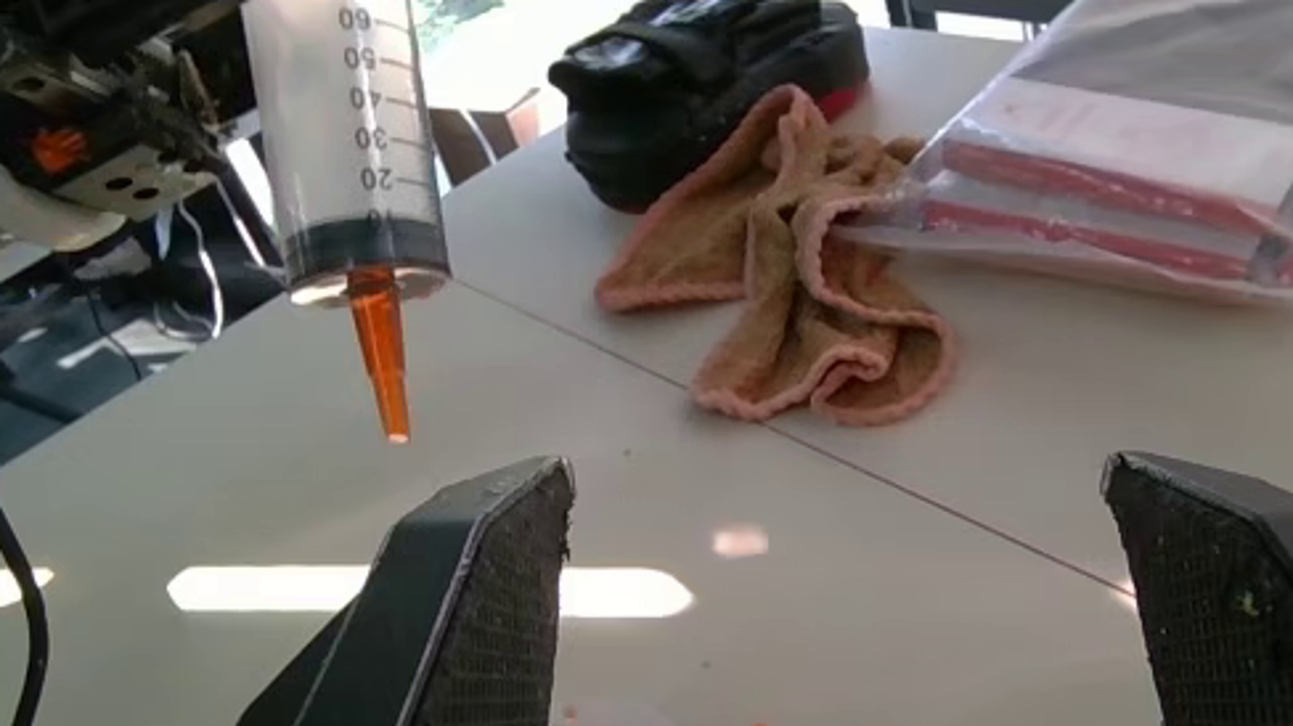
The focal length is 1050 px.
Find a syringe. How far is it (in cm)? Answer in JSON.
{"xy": [335, 56], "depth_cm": 24.6}
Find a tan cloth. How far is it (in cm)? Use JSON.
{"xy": [830, 335], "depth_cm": 49.4}
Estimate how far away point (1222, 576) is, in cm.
7.9
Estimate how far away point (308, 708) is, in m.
0.062
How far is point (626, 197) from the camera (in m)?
0.672
